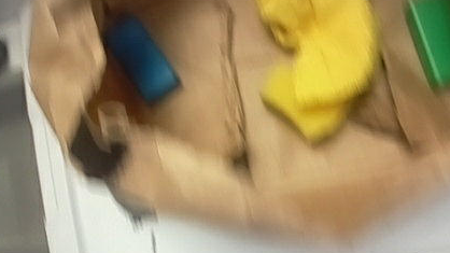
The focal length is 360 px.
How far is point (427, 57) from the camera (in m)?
0.232
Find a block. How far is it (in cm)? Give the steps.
Position in the image: (141, 57)
Endpoints: (123, 70), (157, 46)
Size in the image = √((157 − 123)² + (70 − 46)²) = 42 px
Actual size ≈ 3.1 cm
Distance = focal length × actual size / size in the image = 360 × 3.1 / 42 = 26.6 cm
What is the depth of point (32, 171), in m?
0.355
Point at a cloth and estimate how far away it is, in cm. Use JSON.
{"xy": [317, 41], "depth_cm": 24.3}
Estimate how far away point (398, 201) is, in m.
0.123
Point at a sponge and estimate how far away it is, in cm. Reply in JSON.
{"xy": [440, 38], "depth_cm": 22.9}
